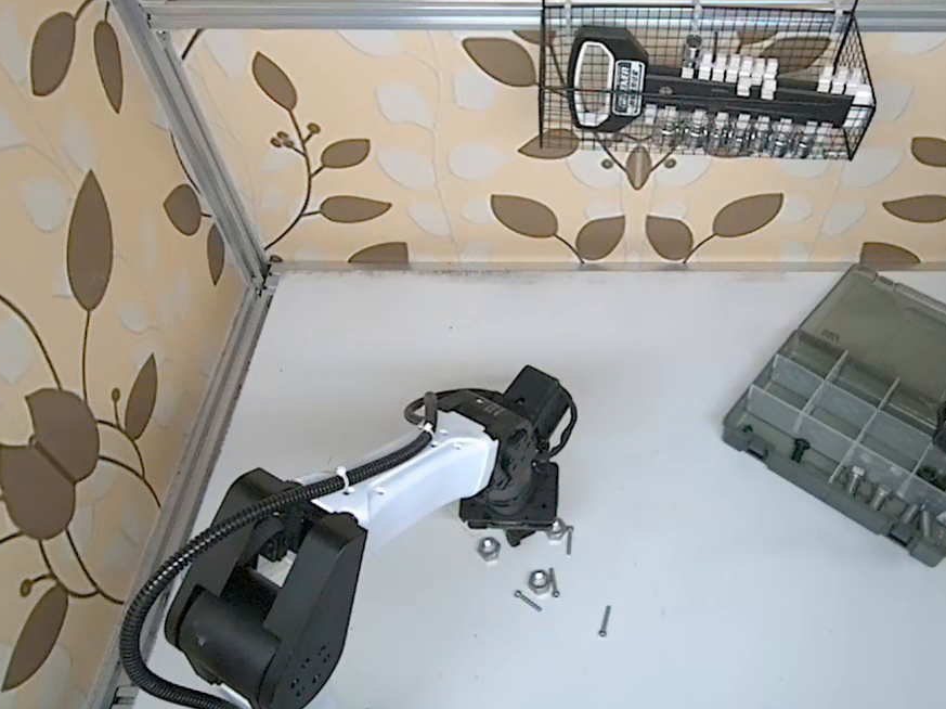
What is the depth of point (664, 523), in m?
0.973
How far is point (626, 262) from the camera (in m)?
1.264
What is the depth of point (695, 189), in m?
1.148
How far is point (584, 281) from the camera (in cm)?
121.9
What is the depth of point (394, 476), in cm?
55.6
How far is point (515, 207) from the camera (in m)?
1.182
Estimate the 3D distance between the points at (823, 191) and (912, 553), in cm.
51.6
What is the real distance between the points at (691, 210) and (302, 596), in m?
0.859
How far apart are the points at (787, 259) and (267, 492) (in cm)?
94.5
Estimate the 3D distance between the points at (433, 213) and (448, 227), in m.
0.035
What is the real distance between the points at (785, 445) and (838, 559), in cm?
15.8
